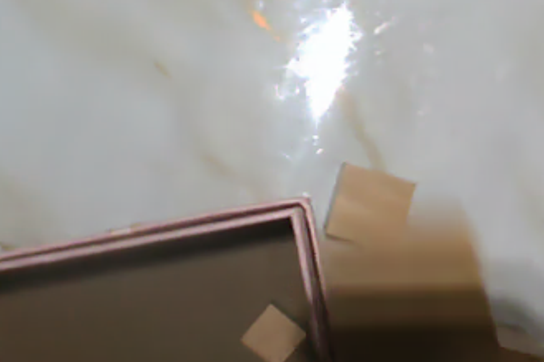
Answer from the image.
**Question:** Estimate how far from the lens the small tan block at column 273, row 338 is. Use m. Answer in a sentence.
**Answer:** In camera coordinates, the small tan block at column 273, row 338 has a depth of 0.306 m.

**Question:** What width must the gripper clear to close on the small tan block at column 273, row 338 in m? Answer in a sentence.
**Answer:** Edge to edge, the small tan block at column 273, row 338 spans 0.020 m.

